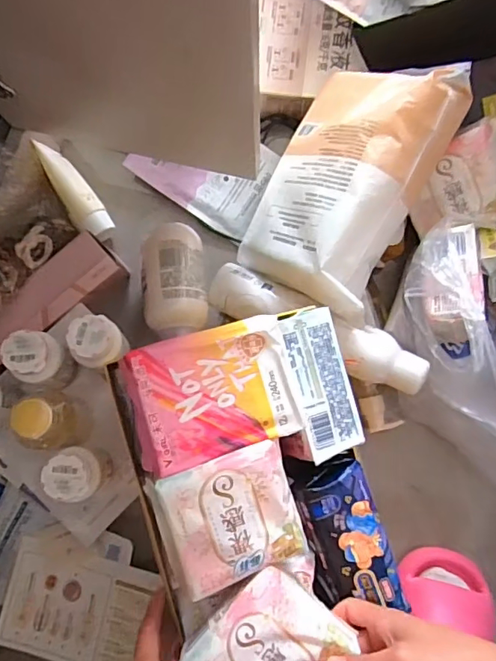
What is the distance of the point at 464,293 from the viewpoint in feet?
1.496

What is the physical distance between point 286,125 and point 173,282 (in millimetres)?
254

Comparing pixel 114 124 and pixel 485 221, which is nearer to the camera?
pixel 485 221

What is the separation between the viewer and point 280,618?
35.9cm

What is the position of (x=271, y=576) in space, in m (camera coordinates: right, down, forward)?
(0.018, 0.186, 0.372)

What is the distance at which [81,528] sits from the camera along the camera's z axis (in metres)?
0.537

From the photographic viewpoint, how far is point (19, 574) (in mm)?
580

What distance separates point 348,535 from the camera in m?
0.421

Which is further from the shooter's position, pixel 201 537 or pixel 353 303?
pixel 353 303

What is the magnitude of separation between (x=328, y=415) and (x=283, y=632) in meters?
0.169

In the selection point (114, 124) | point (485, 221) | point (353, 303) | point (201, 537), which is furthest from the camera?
point (114, 124)

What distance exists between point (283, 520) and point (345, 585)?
0.333 ft

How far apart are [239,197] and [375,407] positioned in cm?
30.7

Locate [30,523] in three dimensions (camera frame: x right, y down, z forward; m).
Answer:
(-0.266, 0.236, 0.596)

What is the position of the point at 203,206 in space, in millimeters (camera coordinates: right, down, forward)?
(-56, -156, 642)

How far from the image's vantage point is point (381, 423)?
0.595m

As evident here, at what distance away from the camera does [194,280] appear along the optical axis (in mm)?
569

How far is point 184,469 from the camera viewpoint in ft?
1.214

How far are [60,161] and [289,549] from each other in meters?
0.503

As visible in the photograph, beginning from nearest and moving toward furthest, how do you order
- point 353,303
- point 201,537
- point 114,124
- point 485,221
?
point 201,537
point 353,303
point 485,221
point 114,124

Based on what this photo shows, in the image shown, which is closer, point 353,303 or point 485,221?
point 353,303

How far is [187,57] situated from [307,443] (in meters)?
0.471

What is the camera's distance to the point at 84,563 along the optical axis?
1.875ft
